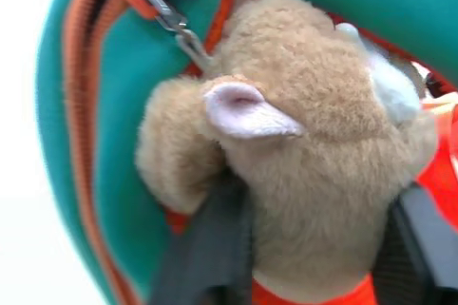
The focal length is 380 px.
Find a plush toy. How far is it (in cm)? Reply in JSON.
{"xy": [299, 105], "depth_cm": 7.2}
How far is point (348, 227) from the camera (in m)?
0.075
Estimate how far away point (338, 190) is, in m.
0.072
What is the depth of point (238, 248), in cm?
6.2
